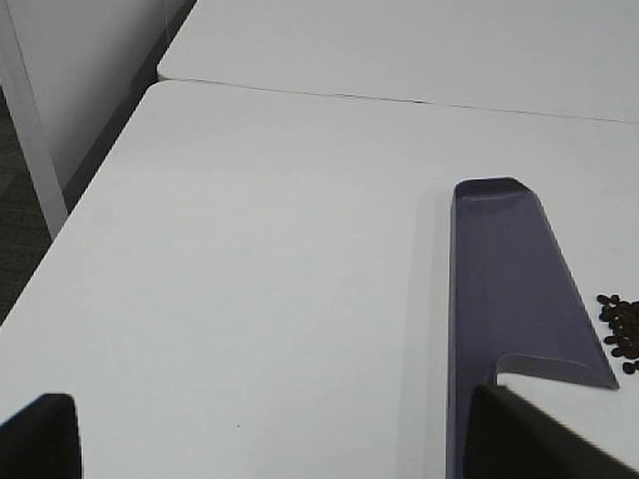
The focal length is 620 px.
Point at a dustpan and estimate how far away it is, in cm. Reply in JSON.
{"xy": [504, 285], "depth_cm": 52.7}
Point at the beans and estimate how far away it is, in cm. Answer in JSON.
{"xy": [632, 331], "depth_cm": 49.2}
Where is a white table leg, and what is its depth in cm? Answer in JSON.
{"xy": [26, 109], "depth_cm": 54.7}
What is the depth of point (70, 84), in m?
0.607
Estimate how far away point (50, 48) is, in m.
0.558
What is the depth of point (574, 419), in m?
0.444
